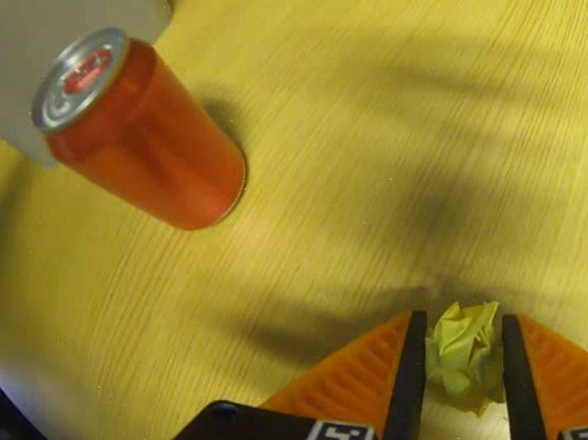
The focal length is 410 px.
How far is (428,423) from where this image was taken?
148 millimetres

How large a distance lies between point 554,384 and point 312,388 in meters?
0.067

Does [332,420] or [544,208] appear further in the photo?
[544,208]

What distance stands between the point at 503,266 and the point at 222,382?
0.150 metres

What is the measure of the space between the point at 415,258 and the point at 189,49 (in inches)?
9.10

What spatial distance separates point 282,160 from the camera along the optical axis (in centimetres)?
20.9

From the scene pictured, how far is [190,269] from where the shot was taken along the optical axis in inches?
8.15

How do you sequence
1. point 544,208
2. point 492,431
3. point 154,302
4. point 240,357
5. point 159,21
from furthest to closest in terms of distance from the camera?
point 159,21, point 154,302, point 240,357, point 544,208, point 492,431

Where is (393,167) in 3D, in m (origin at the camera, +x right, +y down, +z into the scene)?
(0.048, -0.029, 0.188)

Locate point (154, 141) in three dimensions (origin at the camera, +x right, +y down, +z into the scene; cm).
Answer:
(-5.6, -3.0, 14.4)

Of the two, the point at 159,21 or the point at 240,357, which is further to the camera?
the point at 159,21

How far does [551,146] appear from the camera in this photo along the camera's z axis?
16.6 cm

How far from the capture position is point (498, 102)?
0.597ft

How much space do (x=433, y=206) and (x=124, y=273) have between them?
0.182 m

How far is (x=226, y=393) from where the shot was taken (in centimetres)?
18.1

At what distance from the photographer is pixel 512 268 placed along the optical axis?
155mm

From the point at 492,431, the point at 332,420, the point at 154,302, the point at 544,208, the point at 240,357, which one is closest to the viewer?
the point at 332,420

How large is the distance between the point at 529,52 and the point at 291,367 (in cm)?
23.7

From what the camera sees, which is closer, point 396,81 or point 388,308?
point 388,308

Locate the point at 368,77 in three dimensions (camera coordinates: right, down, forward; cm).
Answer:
(3.9, -9.1, 21.0)

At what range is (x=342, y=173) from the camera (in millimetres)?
196

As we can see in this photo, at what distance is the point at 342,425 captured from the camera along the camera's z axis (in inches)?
3.12

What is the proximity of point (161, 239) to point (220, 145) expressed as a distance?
0.074 m
